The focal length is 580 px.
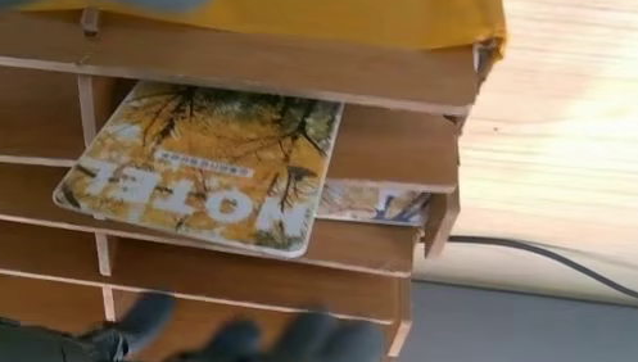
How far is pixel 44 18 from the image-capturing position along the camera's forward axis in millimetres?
147

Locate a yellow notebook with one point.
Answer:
(206,166)

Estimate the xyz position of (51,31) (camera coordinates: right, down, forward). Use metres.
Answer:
(-0.070, -0.040, 0.145)

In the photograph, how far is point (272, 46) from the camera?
14.6 centimetres

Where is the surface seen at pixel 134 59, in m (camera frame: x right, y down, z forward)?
(-0.047, -0.031, 0.142)

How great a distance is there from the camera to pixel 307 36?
149mm

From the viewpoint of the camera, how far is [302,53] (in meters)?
0.146

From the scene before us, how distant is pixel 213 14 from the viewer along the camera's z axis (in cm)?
15.0

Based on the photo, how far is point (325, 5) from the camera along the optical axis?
0.500ft

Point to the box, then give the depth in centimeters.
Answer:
(231, 63), 14.3 centimeters

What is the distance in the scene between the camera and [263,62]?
143 millimetres

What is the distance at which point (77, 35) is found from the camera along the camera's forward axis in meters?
0.145
